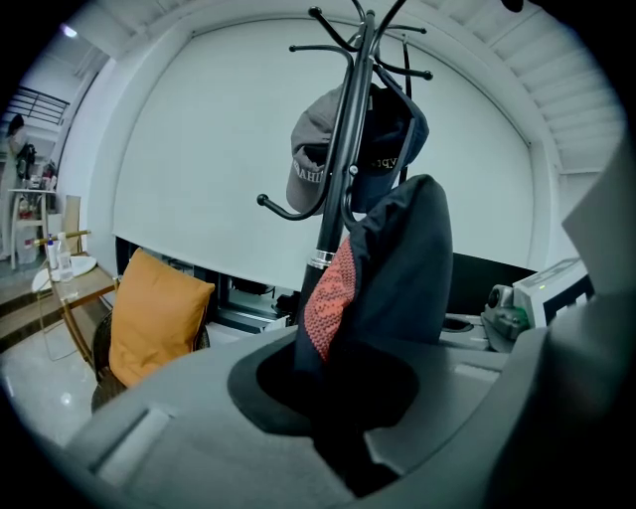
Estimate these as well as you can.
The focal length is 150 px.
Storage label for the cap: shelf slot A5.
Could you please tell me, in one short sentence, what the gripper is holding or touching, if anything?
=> It is not clear from this view that the gripper is holding or touching anything.
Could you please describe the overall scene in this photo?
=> A dark coat rack stands in a bright indoor space, with caps and a dark item with a patterned panel hanging on it. A chair with a cushion and a small table with bottles are on the left, in front of a large white panel. The view is rounded, with dark corners, as if taken through a wide-angle lens.
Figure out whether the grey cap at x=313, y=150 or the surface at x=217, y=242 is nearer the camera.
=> grey cap at x=313, y=150
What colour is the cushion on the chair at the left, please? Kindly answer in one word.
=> Orange
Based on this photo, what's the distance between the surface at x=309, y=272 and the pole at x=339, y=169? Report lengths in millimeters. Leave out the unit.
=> 145
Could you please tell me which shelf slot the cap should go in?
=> Shelf slot A5.
